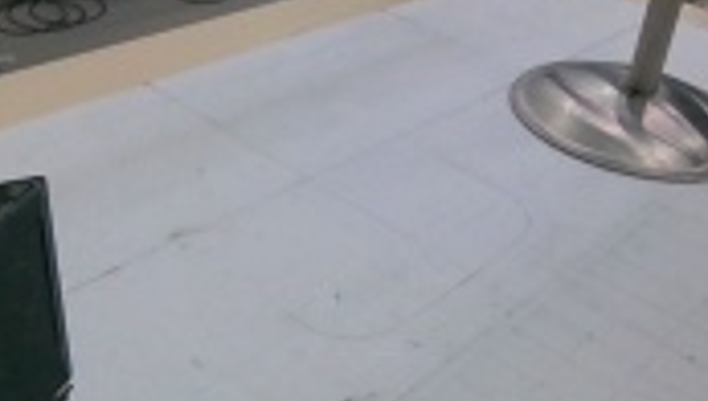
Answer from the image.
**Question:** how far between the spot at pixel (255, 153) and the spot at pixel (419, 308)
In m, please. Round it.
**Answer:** 0.14 meters.

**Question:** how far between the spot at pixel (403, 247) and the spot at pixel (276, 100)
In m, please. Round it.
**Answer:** 0.15 meters.

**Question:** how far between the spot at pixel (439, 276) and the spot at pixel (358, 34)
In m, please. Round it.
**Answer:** 0.27 meters.

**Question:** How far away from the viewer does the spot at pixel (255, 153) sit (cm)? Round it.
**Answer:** 46 centimeters.

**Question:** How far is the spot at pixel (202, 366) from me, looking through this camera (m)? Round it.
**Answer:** 0.33 meters.

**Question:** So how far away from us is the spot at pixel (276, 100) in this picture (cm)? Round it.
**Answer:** 51 centimeters.

